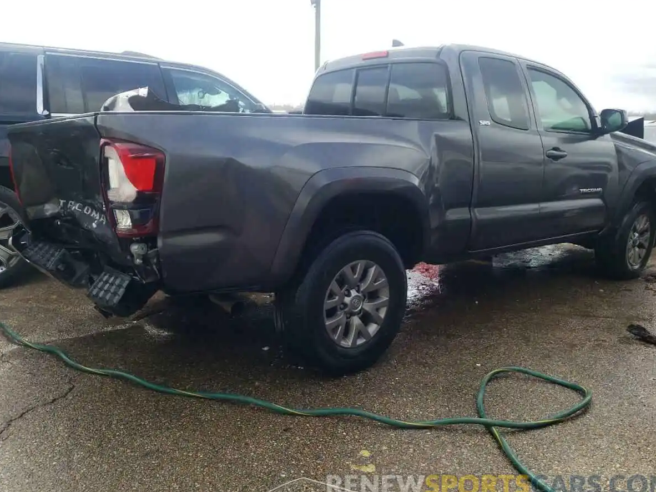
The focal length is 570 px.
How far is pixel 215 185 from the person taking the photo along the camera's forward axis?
8.65ft

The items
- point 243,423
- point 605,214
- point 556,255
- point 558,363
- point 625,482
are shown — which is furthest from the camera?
point 556,255

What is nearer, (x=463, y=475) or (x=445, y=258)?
(x=463, y=475)

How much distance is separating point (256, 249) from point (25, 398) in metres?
1.51

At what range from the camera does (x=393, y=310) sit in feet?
11.1

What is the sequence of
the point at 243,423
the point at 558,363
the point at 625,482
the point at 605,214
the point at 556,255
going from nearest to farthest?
the point at 625,482 → the point at 243,423 → the point at 558,363 → the point at 605,214 → the point at 556,255

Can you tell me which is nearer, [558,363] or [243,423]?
[243,423]

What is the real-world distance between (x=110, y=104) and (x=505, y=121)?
2.62 metres

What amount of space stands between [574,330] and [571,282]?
1447mm

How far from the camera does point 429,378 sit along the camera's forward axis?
10.8 ft

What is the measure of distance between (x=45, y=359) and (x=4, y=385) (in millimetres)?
363

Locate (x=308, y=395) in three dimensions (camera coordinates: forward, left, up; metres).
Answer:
(3.06, 0.10, -0.80)

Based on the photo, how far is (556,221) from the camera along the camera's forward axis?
4.40m

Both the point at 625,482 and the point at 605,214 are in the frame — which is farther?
the point at 605,214

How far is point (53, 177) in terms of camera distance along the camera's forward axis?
3.23m

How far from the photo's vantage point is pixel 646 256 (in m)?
5.49

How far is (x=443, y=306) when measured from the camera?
15.4ft

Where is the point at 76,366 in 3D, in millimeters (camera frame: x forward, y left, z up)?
(3387, 1490, -713)

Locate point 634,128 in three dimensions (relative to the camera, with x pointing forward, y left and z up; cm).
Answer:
(650, -353, 135)

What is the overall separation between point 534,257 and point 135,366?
4759 mm

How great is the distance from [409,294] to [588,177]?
177 cm

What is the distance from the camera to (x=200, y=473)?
2.38 meters

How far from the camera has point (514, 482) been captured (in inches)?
91.4
